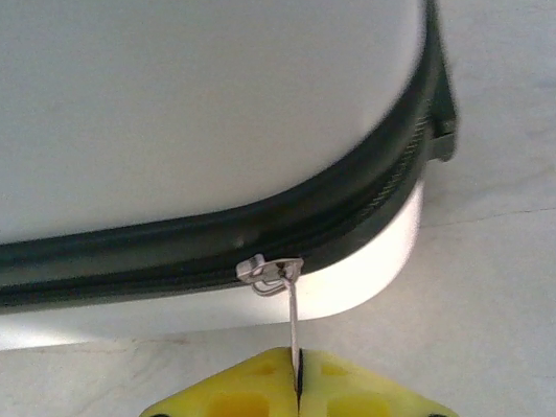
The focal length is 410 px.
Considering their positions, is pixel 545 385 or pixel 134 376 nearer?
pixel 545 385

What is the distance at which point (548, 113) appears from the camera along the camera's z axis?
0.204 metres

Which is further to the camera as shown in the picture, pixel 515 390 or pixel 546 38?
pixel 546 38

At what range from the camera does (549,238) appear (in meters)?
0.175

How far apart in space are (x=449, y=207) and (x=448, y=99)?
0.075m

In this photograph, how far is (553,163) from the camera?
19.0 cm

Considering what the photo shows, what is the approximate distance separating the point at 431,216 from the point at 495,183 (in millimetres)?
35

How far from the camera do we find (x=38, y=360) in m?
0.243

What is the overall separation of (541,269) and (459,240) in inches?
1.39

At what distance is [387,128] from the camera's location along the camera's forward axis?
3.41 inches

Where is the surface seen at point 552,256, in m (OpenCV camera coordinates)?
(0.118, 0.021, 0.171)

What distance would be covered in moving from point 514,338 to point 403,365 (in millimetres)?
46

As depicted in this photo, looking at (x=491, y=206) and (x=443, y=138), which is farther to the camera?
(x=491, y=206)

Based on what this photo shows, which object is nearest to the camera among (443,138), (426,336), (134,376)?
(443,138)

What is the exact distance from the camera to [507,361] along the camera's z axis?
0.519 ft

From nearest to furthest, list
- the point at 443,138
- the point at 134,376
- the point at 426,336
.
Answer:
1. the point at 443,138
2. the point at 426,336
3. the point at 134,376

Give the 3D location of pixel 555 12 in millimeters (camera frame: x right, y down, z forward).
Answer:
(161, -114, 233)

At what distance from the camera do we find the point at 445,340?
0.558 feet

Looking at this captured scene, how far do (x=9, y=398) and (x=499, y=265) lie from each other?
0.892 feet

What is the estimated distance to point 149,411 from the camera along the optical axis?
6.5cm

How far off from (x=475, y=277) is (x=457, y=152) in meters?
0.069

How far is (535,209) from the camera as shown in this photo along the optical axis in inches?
7.20

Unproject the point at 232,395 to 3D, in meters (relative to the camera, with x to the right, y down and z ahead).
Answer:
(-0.008, 0.032, 0.070)
